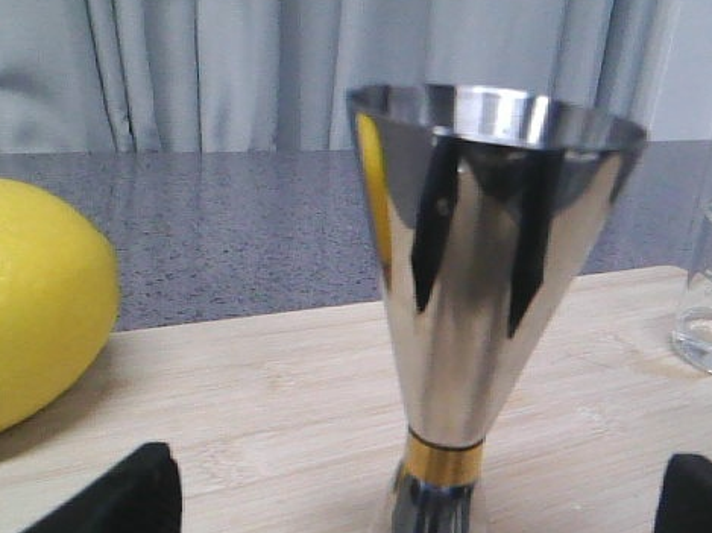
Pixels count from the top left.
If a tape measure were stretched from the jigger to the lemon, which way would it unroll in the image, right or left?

left

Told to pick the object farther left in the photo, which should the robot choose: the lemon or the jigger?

the lemon

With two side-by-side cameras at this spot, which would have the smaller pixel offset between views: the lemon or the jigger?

the lemon

